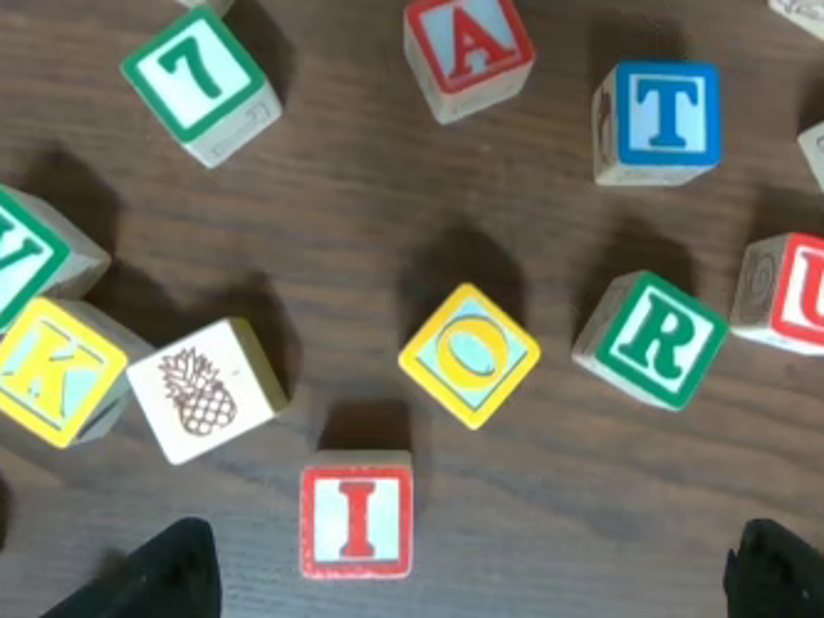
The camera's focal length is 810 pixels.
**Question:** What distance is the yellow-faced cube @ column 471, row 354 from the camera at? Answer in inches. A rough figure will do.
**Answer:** 9

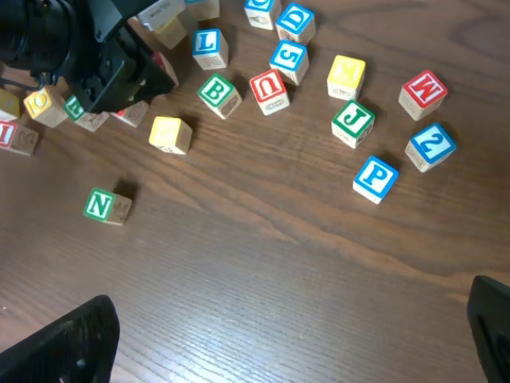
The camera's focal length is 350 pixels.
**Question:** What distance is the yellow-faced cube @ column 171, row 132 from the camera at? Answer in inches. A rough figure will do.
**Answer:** 14

